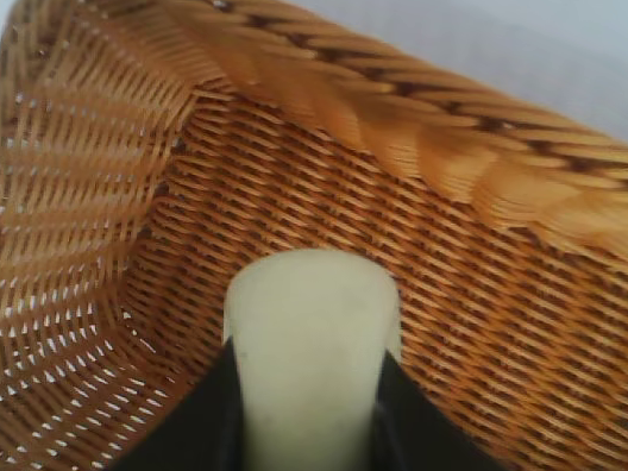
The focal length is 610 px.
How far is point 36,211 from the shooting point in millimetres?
225

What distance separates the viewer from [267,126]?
9.96 inches

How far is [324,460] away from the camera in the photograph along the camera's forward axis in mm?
88

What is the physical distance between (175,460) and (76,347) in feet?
0.670

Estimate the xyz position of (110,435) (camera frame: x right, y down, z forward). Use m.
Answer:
(-0.079, 0.077, 0.238)

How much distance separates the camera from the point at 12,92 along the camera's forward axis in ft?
0.640

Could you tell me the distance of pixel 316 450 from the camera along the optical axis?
0.289ft

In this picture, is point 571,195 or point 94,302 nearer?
point 571,195

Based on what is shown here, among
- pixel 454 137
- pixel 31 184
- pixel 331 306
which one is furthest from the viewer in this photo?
pixel 31 184

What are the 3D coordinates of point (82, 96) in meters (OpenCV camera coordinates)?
(-0.082, -0.049, 0.216)

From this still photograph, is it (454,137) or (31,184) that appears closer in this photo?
(454,137)

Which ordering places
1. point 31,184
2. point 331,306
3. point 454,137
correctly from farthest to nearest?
1. point 31,184
2. point 454,137
3. point 331,306

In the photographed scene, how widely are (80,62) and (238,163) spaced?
7.5cm

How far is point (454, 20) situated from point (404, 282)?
0.105 meters

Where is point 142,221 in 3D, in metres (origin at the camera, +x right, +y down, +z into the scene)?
(-0.076, -0.006, 0.268)

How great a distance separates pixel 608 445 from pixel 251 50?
0.196m

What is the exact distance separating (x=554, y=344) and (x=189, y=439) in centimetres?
19.2

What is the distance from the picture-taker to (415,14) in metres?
0.241

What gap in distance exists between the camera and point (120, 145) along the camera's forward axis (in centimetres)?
24.3

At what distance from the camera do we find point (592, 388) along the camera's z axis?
23.7 centimetres

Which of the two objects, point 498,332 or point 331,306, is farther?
point 498,332

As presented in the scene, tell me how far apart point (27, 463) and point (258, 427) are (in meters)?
0.163

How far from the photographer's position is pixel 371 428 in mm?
92
